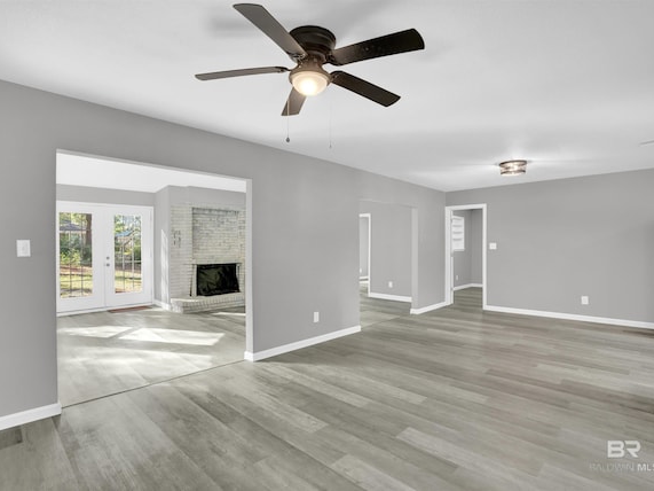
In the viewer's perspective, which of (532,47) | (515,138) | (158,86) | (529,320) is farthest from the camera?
(529,320)

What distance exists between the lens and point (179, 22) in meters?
1.85

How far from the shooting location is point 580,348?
463 cm

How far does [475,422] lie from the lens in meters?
2.71

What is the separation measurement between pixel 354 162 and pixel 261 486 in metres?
4.09

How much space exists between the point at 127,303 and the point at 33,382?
498cm

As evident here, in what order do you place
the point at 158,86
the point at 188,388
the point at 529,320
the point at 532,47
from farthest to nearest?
the point at 529,320
the point at 188,388
the point at 158,86
the point at 532,47

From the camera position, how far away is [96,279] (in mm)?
6792

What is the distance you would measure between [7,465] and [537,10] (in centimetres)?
391

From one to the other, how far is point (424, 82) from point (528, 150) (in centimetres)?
265

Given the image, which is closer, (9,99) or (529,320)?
(9,99)

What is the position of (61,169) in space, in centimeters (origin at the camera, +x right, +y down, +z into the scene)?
(-401, -115, 525)

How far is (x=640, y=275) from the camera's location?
5.69 meters

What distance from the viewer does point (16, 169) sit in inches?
100

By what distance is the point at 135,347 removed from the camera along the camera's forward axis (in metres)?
4.53

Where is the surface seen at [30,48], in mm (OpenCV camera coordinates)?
(-1779, -1176, 2080)

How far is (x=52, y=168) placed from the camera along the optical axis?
271 cm

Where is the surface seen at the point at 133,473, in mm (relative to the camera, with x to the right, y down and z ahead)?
(-1144, 1341, 2068)

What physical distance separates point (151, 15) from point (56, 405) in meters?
2.86

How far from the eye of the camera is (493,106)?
3065 millimetres

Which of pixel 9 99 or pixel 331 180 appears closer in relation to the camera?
pixel 9 99

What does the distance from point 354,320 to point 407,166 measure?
2.45 m

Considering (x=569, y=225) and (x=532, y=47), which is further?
(x=569, y=225)
